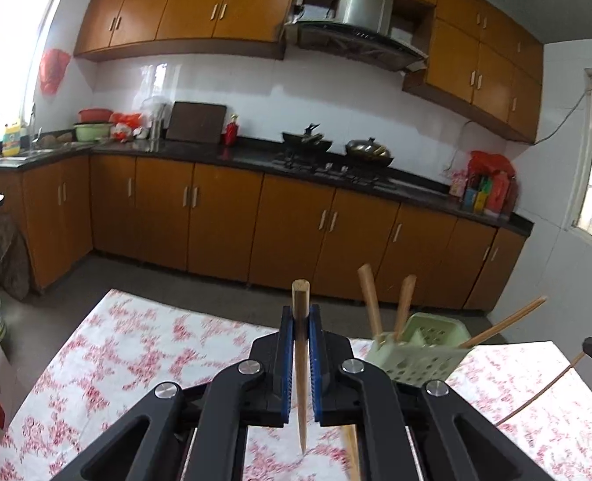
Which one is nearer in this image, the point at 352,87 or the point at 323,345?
the point at 323,345

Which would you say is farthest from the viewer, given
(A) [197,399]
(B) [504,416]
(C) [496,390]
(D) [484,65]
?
(D) [484,65]

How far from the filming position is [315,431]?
28.5 centimetres

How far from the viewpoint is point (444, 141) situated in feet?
5.825

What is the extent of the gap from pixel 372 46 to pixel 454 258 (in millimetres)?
1407

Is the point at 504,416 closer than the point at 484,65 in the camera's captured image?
Yes

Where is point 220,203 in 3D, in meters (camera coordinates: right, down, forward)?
(-0.401, -0.196, 1.388)

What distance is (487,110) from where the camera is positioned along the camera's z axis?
134.0 cm

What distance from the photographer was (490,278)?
1.591 m

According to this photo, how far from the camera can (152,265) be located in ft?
5.240

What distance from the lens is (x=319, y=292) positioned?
1.617 m

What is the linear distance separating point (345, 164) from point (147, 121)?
1.453 m

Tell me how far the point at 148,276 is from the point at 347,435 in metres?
1.553

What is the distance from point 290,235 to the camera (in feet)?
4.805

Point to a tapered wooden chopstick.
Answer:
[301,364]

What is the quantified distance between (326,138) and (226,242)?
3.239 ft

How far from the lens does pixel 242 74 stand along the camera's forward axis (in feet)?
5.295

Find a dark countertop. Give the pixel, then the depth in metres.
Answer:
(249, 158), 1.439 metres

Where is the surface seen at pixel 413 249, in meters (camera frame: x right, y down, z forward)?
(0.694, 0.050, 1.505)
